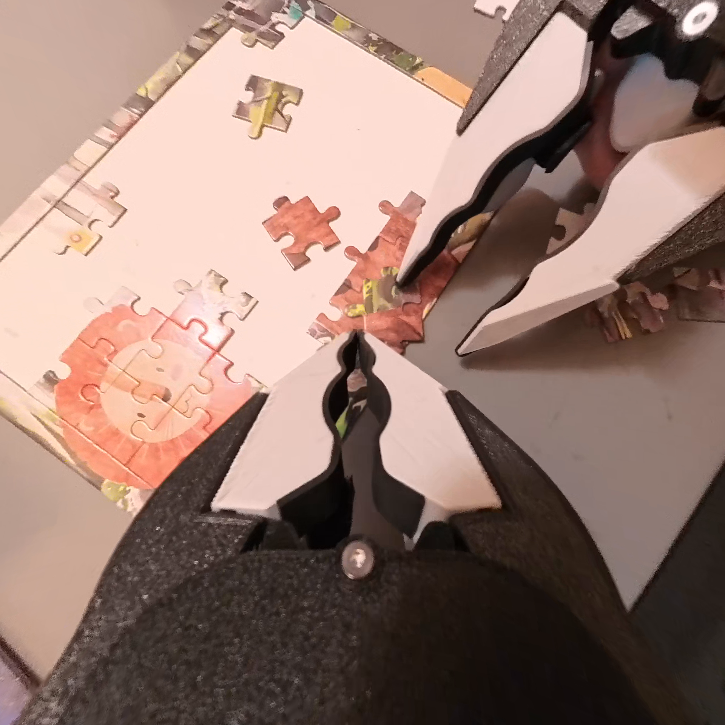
[request] what depth is pixel (5,290) at
[inches]
[reply] It's about 6.3 inches away.
[request] Straight-line distance, pixel (102,395) to pixel (258,232)? [inches]
[reply] Looks like 4.6 inches.
[request] What margin of depth does pixel (444,10) have over pixel (688,683)? [inches]
[reply] About 3.1 inches further away.
[request] Tell me the distance between pixel (273,226) and pixel (696,351). [inches]
[reply] About 9.5 inches, straight-line.
[request] Pixel (696,351) closer than 3 inches to the lens? Write 1 for yes and 0 for no.
[reply] 0
[request] Any idea how far pixel (444,10) is from pixel (688,683)? [inches]
[reply] 14.8 inches
